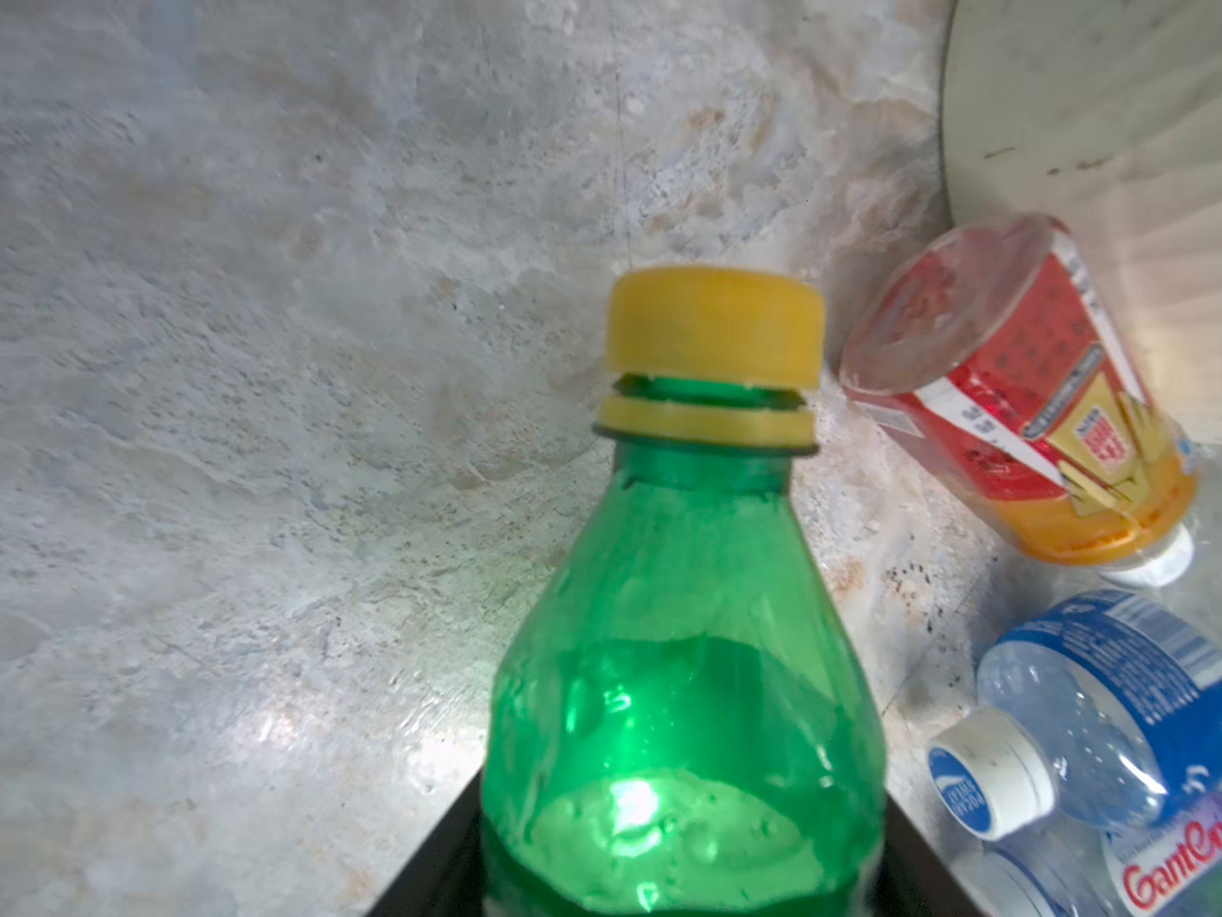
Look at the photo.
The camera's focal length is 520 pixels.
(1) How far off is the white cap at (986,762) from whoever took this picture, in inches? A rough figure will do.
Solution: That's 6 inches.
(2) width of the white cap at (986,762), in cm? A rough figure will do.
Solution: 3 centimetres wide.
